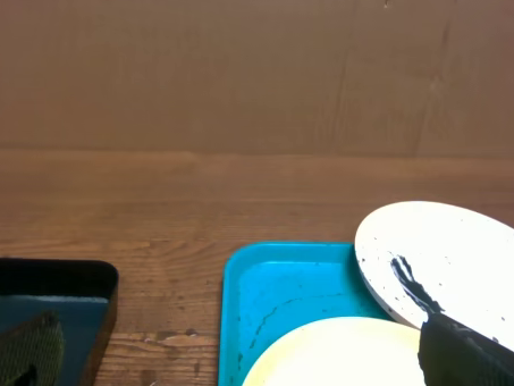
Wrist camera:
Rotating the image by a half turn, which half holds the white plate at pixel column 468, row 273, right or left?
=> left
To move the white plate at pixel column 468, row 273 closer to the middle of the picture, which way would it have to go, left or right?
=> left
